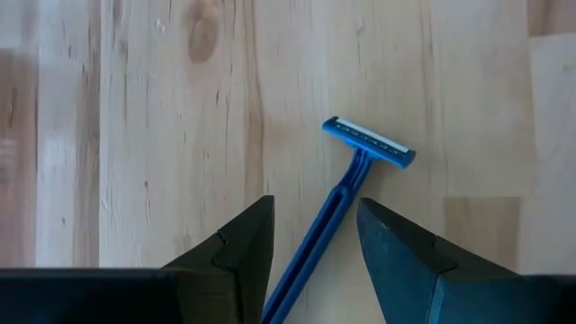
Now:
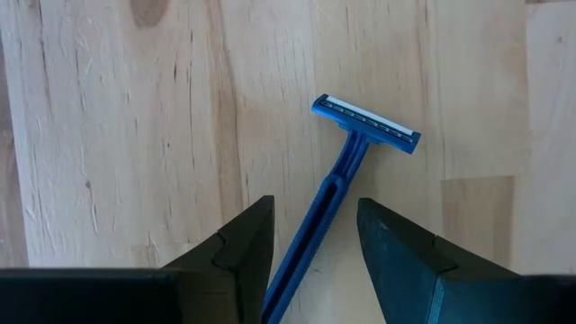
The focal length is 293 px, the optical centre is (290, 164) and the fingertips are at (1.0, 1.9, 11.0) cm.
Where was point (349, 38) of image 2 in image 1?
[360, 69]
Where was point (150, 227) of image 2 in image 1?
[189, 221]
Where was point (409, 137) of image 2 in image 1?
[404, 154]
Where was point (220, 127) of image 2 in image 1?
[249, 142]
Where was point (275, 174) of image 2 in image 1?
[292, 182]
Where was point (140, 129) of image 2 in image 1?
[188, 142]
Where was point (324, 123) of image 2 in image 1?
[335, 141]
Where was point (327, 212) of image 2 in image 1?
[333, 217]
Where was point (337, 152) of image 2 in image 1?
[346, 166]
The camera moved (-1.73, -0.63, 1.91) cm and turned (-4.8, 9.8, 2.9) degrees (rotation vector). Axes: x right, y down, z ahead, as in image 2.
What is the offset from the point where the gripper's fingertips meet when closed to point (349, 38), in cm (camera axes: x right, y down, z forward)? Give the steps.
In image 1: (360, 69)
Lens distortion: small
Without the rotation = (360, 69) rotated by (4.8, -9.8, -2.9) degrees = (304, 42)
Disparity in x = 304 − 349 = -45 px
Pixels from centre = 304 − 290 = 14 px
Depth = (focal length × move right − pixels from centre × move ahead) ÷ disparity = (293 × (-1.73) − 14 × 1.91) ÷ (-45) = (-506.89 − 26.74) ÷ (-45) = -533.63 ÷ (-45) = 11.9 cm
Right of the camera = (x − centre x) × depth ÷ focal length = (349 − 290) × 11.9 ÷ 293 = 2.4 cm
Down from the camera = (y − centre y) × depth ÷ focal length = (38 − 164) × 11.9 ÷ 293 = -5.1 cm
From the fingertips = (right, down, depth) − fingertips = (2.4, -5.1, 11.9) − (1.0, 1.9, 11.0) = (1.4, -7.0, 0.9) cm
Is that point where the fingertips would close? no
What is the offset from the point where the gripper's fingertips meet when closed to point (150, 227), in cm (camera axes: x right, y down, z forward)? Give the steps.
In image 1: (189, 221)
Lens distortion: small
Without the rotation = (189, 221) rotated by (4.8, -9.8, -2.9) degrees = (133, 206)
Disparity in y = 206 − 227 = -21 px
Pixels from centre = 206 − 164 = 42 px
Depth = (focal length × move down − pixels from centre × move ahead) ÷ disparity = (293 × (-0.63) − 42 × 1.91) ÷ (-21) = (-184.59 − 80.22) ÷ (-21) = -264.81 ÷ (-21) = 12.6 cm
Right of the camera = (x − centre x) × depth ÷ focal length = (150 − 290) × 12.6 ÷ 293 = -6.0 cm
Down from the camera = (y − centre y) × depth ÷ focal length = (227 − 164) × 12.6 ÷ 293 = 2.7 cm
From the fingertips = (right, down, depth) − fingertips = (-6.0, 2.7, 12.6) − (1.0, 1.9, 11.0) = (-7.0, 0.8, 1.6) cm
Is that point where the fingertips would close? no
